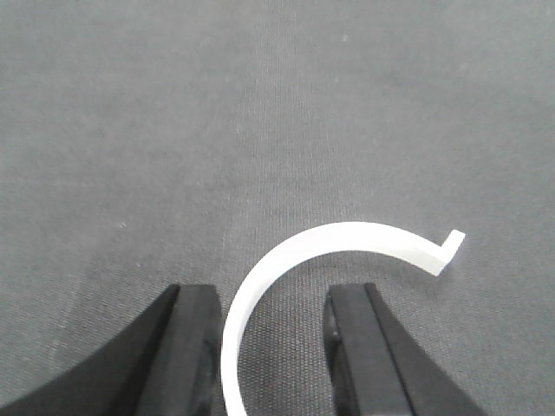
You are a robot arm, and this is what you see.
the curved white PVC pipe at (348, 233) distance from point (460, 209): 9.6 centimetres
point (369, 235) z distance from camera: 27.3 centimetres
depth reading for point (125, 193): 31.5 centimetres
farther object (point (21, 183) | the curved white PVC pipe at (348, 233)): point (21, 183)
